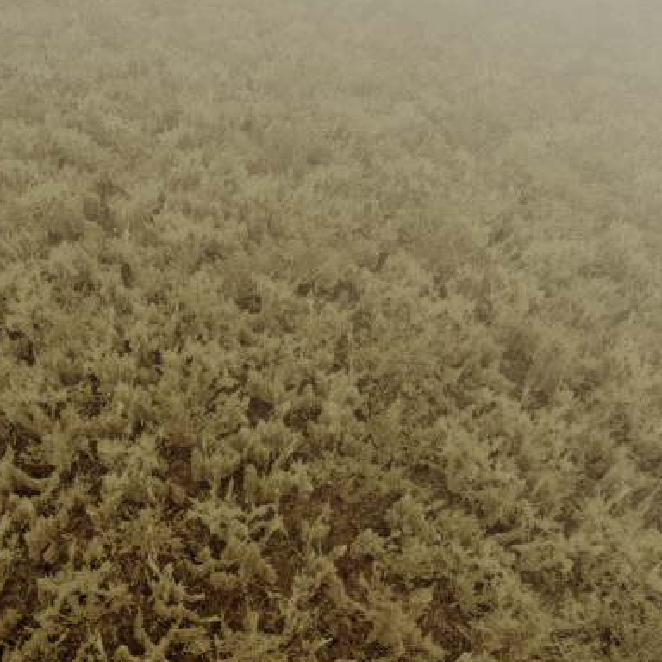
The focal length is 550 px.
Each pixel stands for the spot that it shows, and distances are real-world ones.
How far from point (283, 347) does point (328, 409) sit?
25.9 inches

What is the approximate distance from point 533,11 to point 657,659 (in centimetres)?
1348

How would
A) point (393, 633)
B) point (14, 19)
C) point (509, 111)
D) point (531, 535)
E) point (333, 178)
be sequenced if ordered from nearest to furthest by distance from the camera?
1. point (393, 633)
2. point (531, 535)
3. point (333, 178)
4. point (509, 111)
5. point (14, 19)

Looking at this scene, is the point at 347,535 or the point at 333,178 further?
the point at 333,178

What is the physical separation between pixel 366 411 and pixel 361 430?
560 millimetres

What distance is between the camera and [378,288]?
19.8 ft

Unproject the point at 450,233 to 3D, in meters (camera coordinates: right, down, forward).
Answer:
(1.35, -1.13, 6.83)

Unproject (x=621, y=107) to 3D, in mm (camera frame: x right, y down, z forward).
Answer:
(4698, -3674, 10128)

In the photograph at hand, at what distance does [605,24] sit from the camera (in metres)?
14.3

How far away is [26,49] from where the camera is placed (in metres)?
8.82

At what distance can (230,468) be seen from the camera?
4258 mm

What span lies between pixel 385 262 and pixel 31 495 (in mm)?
4253

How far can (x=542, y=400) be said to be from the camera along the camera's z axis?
5.61 m

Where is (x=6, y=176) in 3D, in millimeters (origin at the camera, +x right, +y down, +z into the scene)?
(-3887, -1839, 6152)

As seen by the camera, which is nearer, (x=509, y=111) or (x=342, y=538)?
(x=342, y=538)

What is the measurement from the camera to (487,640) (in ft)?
12.1

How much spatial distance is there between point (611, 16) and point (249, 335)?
1378cm

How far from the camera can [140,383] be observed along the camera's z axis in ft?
15.4

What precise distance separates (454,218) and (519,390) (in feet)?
6.50

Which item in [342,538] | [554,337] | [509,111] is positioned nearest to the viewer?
[342,538]

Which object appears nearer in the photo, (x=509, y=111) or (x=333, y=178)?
(x=333, y=178)

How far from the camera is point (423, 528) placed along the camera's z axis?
422 cm

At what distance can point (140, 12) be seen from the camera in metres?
10.7
